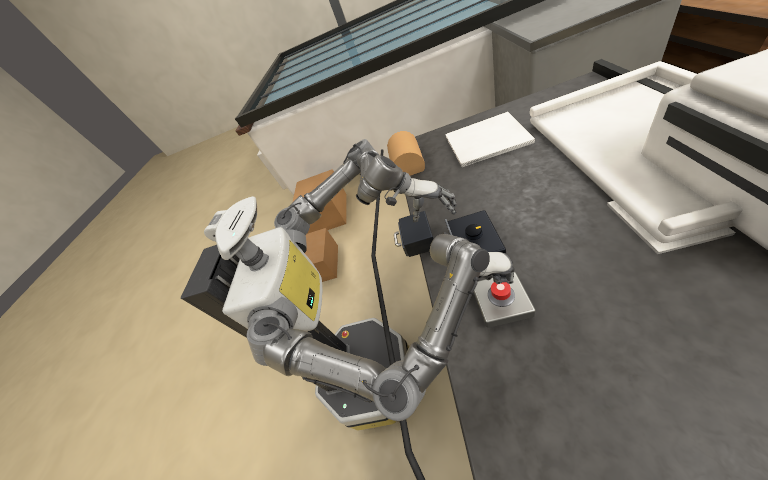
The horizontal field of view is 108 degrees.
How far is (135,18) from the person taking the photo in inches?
194.40

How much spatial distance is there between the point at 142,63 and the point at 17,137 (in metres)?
2.72

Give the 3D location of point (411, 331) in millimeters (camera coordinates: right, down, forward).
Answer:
(182, 606, 1861)

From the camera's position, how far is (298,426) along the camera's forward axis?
67.13 inches

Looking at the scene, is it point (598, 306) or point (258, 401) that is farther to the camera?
point (258, 401)

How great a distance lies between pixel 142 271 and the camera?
3.55 metres

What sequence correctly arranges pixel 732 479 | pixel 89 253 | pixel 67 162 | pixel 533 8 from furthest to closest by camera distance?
pixel 67 162 → pixel 89 253 → pixel 533 8 → pixel 732 479

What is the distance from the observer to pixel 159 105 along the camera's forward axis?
595.6 centimetres

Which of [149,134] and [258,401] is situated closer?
[258,401]

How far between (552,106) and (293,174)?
253.3cm

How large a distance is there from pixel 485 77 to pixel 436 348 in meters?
2.78

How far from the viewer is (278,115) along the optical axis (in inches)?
106.69

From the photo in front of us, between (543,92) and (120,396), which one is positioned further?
(120,396)

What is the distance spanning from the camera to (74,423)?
2.30 meters

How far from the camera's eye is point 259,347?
71.6 cm

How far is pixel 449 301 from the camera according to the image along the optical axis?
0.59m

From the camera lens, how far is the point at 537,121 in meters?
1.41

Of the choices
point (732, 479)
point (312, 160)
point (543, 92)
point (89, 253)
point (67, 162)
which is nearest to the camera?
point (732, 479)

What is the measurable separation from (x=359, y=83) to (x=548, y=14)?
155.2 cm

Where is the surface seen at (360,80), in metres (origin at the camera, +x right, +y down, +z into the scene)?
(-0.216, -1.464, 2.579)

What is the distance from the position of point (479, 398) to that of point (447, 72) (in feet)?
8.68

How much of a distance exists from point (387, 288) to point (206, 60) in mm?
6171

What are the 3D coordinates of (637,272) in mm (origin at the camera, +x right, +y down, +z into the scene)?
(759, 97, 841)
